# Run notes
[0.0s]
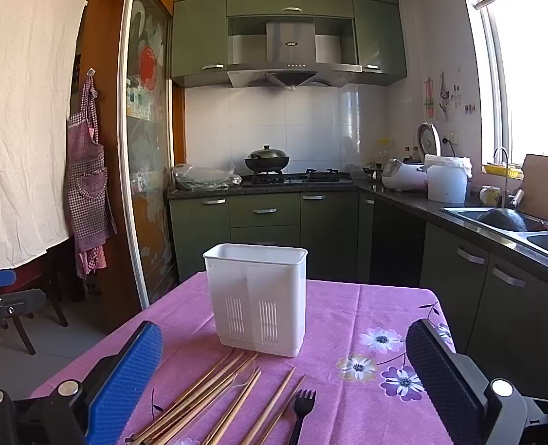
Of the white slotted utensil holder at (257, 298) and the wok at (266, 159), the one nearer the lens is the white slotted utensil holder.
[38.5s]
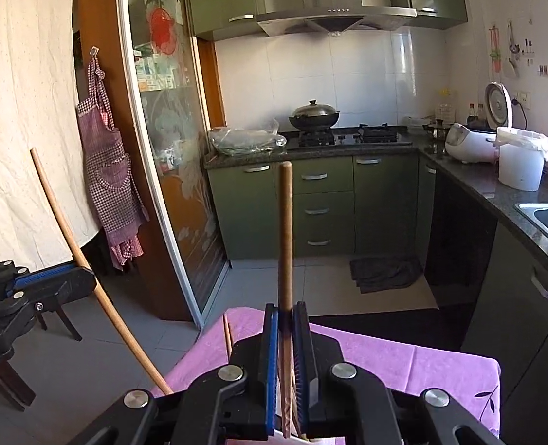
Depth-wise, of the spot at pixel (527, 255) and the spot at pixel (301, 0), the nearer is the spot at pixel (527, 255).
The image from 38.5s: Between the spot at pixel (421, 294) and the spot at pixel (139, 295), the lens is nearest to the spot at pixel (421, 294).
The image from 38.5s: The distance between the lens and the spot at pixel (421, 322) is 137.4 cm.
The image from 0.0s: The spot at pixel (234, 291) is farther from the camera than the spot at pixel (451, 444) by 19.8 cm.
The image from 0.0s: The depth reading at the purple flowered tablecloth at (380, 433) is 26.4 cm.
